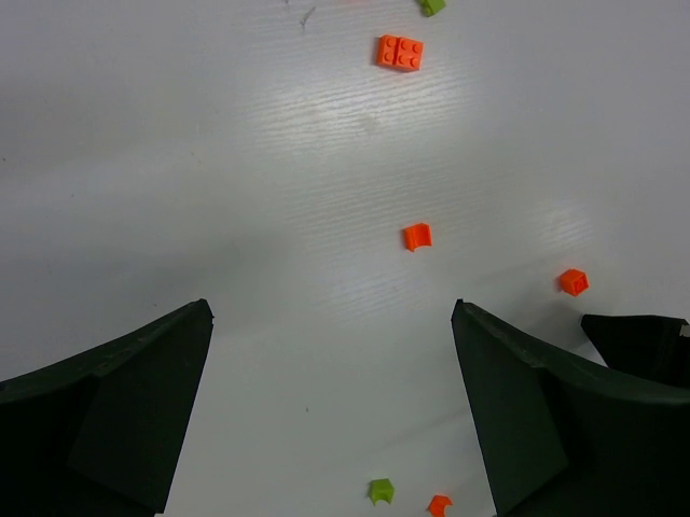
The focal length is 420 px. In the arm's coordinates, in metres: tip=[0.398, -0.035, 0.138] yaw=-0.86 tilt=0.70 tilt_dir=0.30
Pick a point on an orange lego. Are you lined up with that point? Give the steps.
Orange lego: pixel (574, 280)
Going straight down, the gripper lands at: (272, 243)
Offset right in the picture ≈ 0.248 m
Offset up in the picture ≈ -0.050 m
Picture right, in the arm's axes = (cos(yaw), sin(yaw)) = (cos(-0.86), sin(-0.86)) = (0.652, -0.758)
Picture up, in the arm's axes = (-sin(yaw), cos(yaw)) = (0.758, 0.652)
Move = offset right * picture right + offset up * picture up = 0.248 * (0.652, -0.758) + (-0.050) * (0.758, 0.652) = (0.124, -0.221) m
Target = tip + move = (0.398, -0.035) + (0.124, -0.221) = (0.522, -0.256) m
Distance to move = sqrt(0.124^2 + (-0.221)^2) = 0.253 m
Lined up (within 0.02 m)? 0.253 >= 0.02, so no
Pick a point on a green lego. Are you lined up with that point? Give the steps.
Green lego: pixel (382, 490)
Going straight down, the gripper lands at: (272, 243)
Offset right in the picture ≈ 0.079 m
Offset up in the picture ≈ -0.216 m
Picture right, in the arm's axes = (cos(yaw), sin(yaw)) = (cos(-0.86), sin(-0.86)) = (0.652, -0.758)
Picture up, in the arm's axes = (-sin(yaw), cos(yaw)) = (0.758, 0.652)
Move = offset right * picture right + offset up * picture up = 0.079 * (0.652, -0.758) + (-0.216) * (0.758, 0.652) = (-0.112, -0.201) m
Target = tip + move = (0.398, -0.035) + (-0.112, -0.201) = (0.286, -0.236) m
Distance to move = sqrt((-0.112)^2 + (-0.201)^2) = 0.230 m
Lined up (within 0.02 m)? 0.230 >= 0.02, so no
